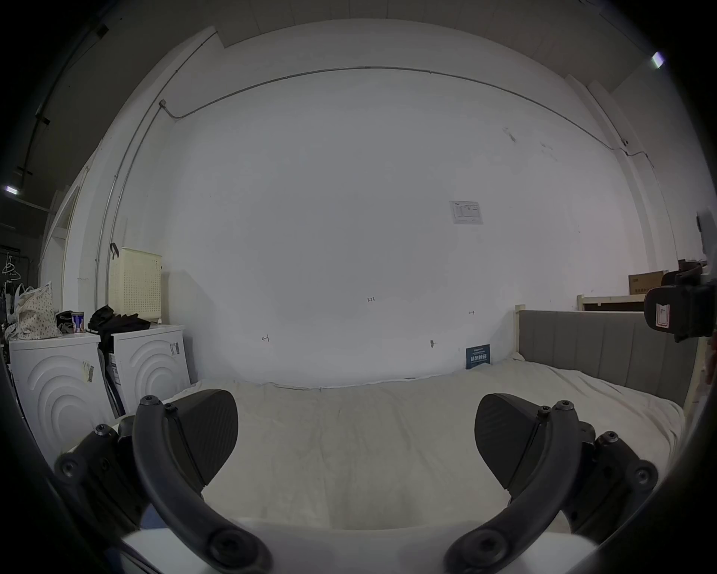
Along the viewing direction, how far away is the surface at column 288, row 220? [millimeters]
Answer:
Estimated at 1231 mm.
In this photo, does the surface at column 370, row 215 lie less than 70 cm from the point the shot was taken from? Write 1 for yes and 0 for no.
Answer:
0
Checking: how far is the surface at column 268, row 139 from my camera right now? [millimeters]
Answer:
Its depth is about 1271 mm.
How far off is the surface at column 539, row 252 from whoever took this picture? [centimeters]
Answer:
119.7 cm, roughly.
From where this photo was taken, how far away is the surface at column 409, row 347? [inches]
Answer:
Its depth is about 46.1 in.
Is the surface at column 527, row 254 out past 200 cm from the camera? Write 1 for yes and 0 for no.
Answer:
0
